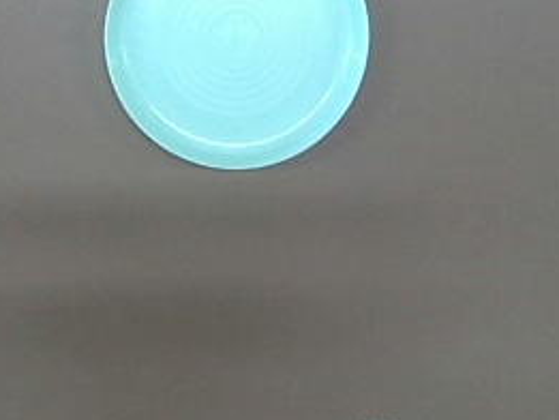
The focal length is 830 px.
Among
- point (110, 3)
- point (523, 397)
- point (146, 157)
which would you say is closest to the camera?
point (110, 3)

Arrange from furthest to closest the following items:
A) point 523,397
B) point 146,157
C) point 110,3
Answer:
point 523,397 > point 146,157 > point 110,3

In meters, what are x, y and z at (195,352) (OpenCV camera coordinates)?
(-0.064, 0.106, 0.631)

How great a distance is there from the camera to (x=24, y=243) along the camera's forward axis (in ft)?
1.96

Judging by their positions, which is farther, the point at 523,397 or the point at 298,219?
the point at 523,397

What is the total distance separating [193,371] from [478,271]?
224mm

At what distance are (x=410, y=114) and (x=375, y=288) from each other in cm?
13.1

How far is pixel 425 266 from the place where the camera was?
63.8 cm

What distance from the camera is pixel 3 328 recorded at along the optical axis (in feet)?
2.00

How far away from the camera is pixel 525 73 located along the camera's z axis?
61.6cm

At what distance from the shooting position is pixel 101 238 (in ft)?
1.98

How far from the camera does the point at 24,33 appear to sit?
1.854 ft

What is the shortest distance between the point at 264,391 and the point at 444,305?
0.486 ft

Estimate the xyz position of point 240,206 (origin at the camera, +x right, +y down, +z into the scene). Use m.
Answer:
(-0.030, -0.003, 0.611)

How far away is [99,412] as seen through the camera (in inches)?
24.88

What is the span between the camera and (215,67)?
58.6 cm

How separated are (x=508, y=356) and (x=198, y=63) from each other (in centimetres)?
32.0

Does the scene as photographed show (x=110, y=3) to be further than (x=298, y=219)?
No

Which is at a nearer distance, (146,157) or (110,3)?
(110,3)

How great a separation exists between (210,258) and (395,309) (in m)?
0.14

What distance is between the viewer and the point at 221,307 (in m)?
0.63

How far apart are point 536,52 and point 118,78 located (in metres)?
0.30

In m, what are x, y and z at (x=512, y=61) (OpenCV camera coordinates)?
(0.165, -0.108, 0.613)
